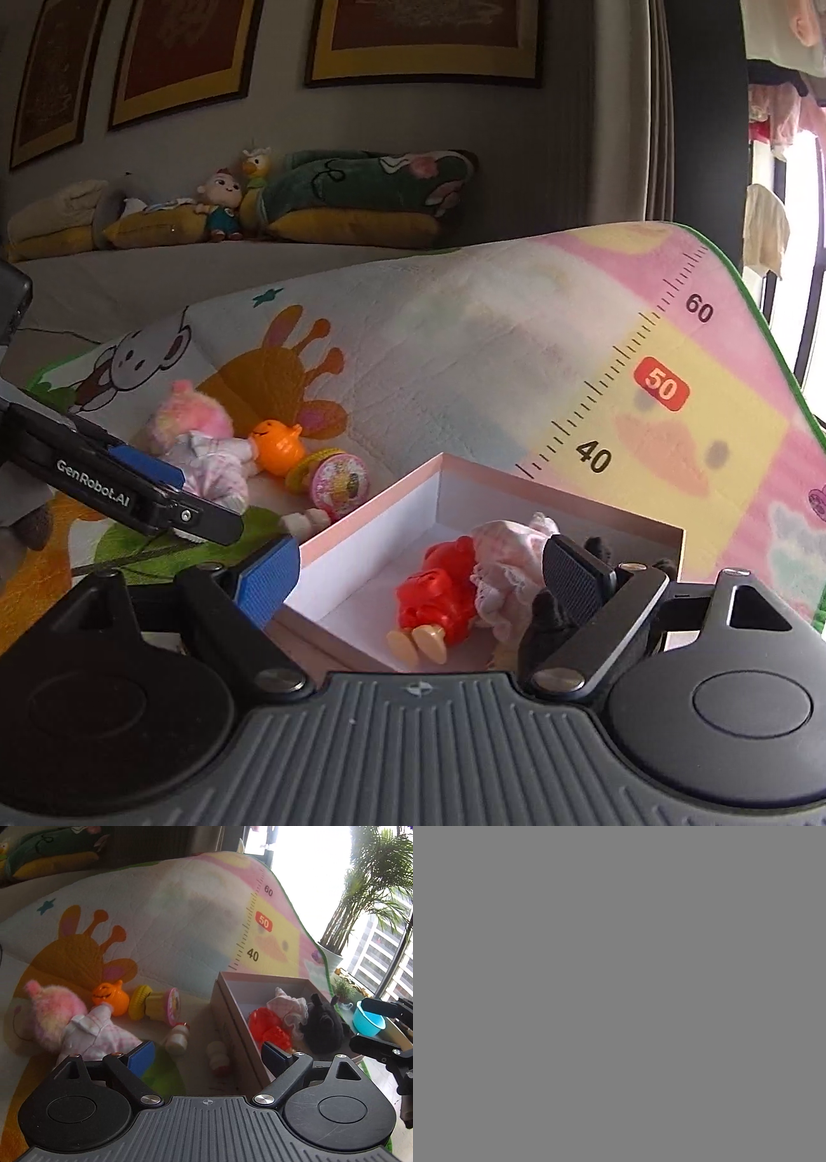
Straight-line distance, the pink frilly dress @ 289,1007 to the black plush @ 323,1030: 6.3cm.
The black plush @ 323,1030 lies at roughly 24.1cm from the camera.
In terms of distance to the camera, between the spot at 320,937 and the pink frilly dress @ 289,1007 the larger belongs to the spot at 320,937.
